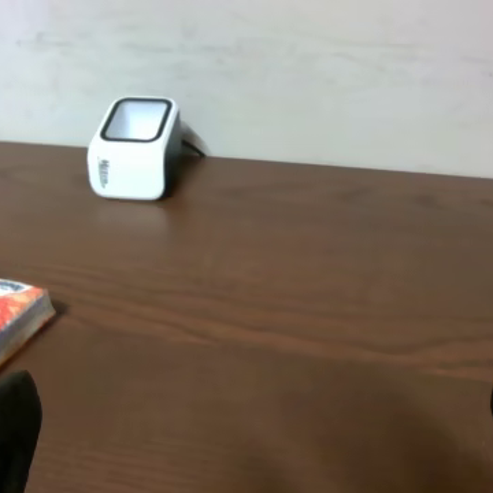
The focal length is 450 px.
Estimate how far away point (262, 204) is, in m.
0.502
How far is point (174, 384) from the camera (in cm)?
29.3
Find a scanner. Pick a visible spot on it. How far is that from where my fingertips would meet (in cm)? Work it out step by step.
Where the fingertips would meet: pixel (256, 407), depth ~ 9.5 cm
Scanner: pixel (137, 148), depth ~ 47.7 cm
Forward = object depth - fingertip depth = 47.7 - 9.5 = 38.2 cm
Right of the fingertips ~ -12.9 cm
Down from the fingertips ~ -13.8 cm
Total distance = sqrt(forward**2 + right**2 + down**2) = sqrt(38.2**2 + (-12.9)**2 + (-13.8)**2) = 42.6 cm
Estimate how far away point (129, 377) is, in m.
0.297
